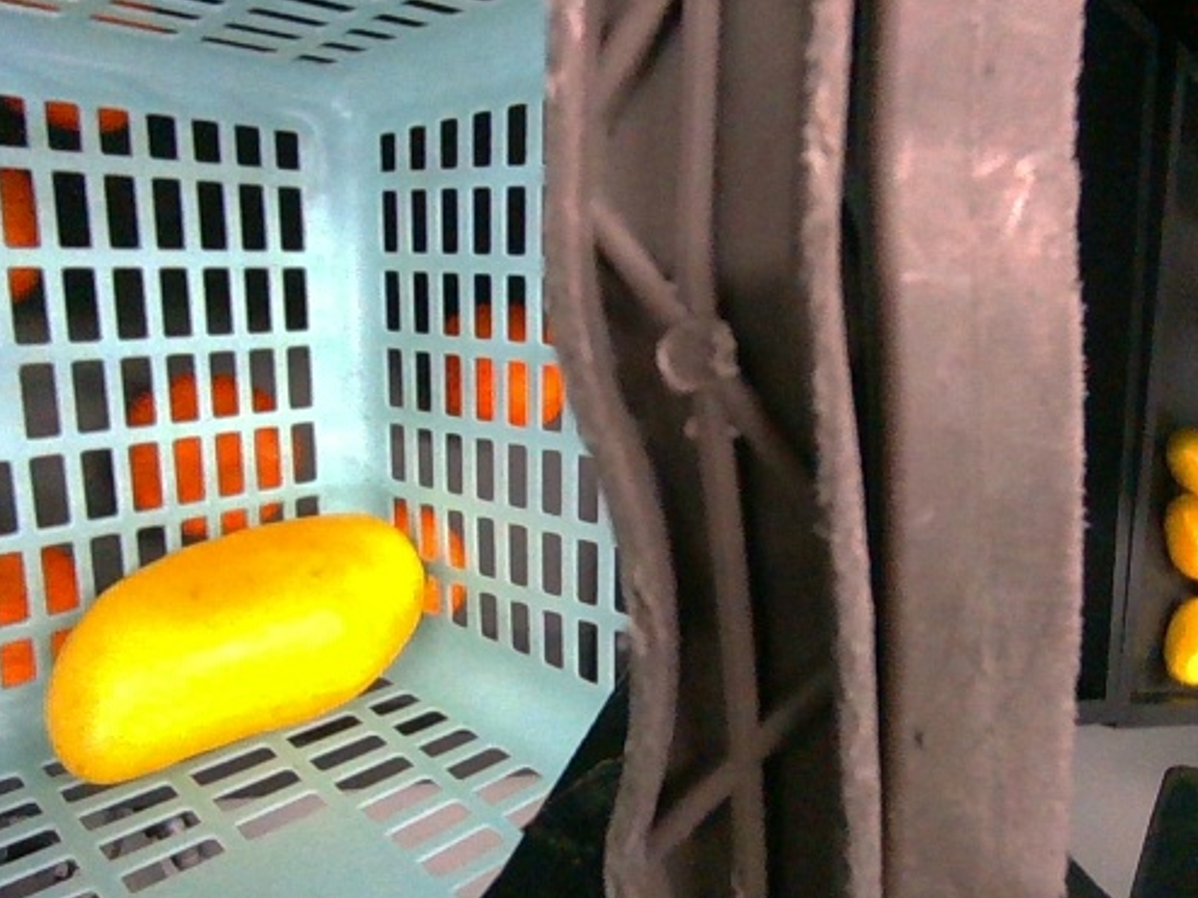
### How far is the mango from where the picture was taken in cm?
I'd say 27.7 cm.

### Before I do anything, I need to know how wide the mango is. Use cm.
I'd put it at 6.0 cm.

